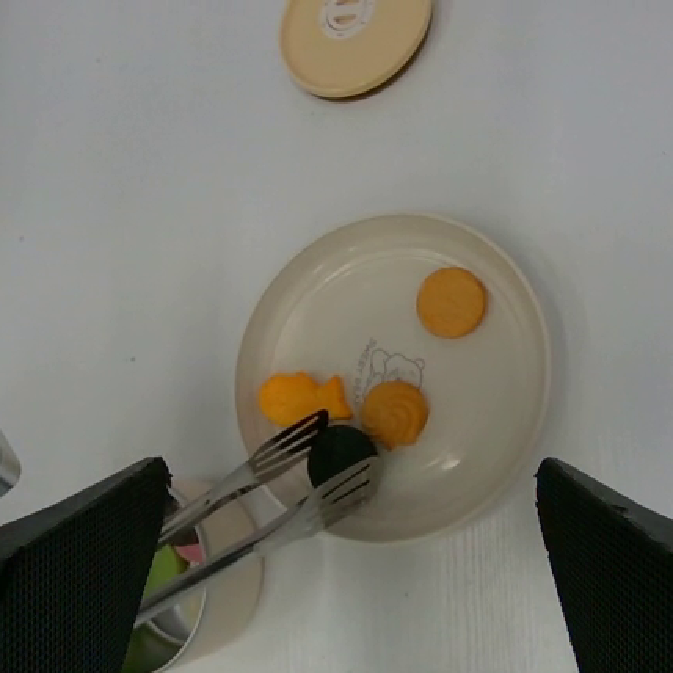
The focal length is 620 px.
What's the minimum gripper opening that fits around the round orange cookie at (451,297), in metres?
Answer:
0.041 m
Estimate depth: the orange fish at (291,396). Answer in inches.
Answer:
15.2 in
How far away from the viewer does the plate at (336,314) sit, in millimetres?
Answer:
401 mm
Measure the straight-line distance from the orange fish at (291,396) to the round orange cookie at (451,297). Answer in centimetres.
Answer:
11.6 cm
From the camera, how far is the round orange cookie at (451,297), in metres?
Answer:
0.362 m
